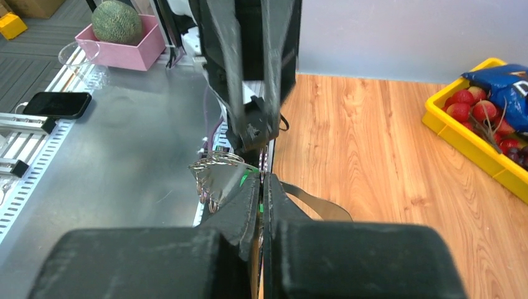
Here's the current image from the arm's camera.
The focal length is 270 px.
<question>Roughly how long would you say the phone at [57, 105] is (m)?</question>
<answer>0.148</answer>
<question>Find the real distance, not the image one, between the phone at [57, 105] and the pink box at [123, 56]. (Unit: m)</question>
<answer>0.192</answer>
